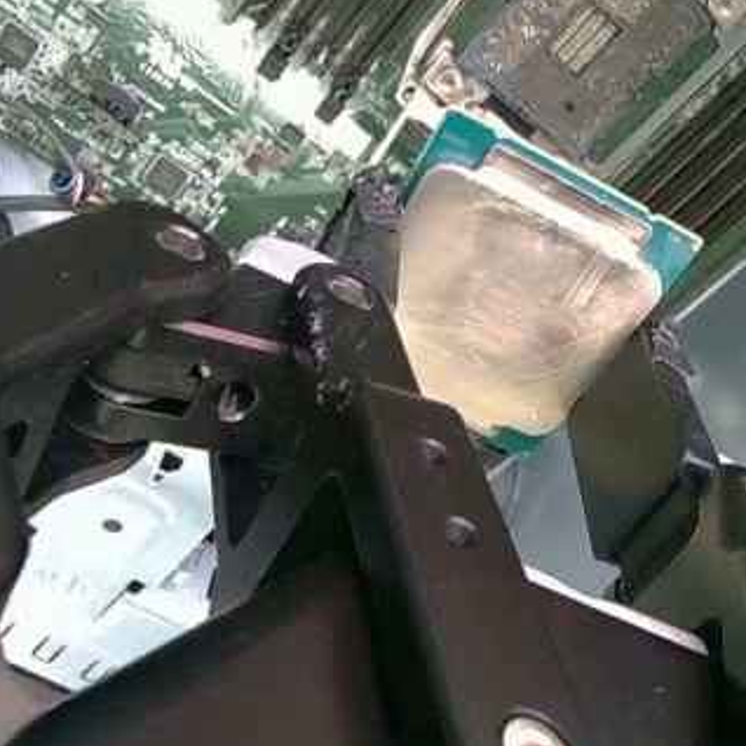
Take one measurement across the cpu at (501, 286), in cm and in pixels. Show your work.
Real size ≈ 4.0 cm
Edges: (399, 229), (613, 350)
Apparent size = √((613 - 399)² + (350 - 229)²) = 246 px
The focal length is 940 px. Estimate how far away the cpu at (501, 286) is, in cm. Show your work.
Depth = focal length × real size / apparent size = 940 × 4.0 / 246 = 15.3 cm
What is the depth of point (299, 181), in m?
0.31
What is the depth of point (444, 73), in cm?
28.0
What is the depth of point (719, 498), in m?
0.12
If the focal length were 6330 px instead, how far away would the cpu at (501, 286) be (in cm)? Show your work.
Depth = focal length × real size / apparent size = 6330 × 4.0 / 246 = 102.9 cm
